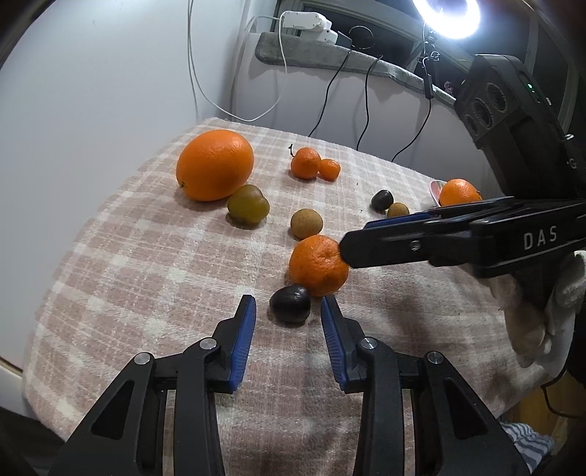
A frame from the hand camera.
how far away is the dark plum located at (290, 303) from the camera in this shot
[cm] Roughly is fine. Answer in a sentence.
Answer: In camera coordinates, the dark plum located at (290, 303) has a depth of 12 centimeters.
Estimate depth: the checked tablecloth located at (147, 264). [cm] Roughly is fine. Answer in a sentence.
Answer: The distance between the lens and the checked tablecloth located at (147, 264) is 13 centimeters.
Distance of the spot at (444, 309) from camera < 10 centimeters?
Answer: no
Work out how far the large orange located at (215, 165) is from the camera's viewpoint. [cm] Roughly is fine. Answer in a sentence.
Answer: From where the picture was taken, the large orange located at (215, 165) is about 17 centimeters away.
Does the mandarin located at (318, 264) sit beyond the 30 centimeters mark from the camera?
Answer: no
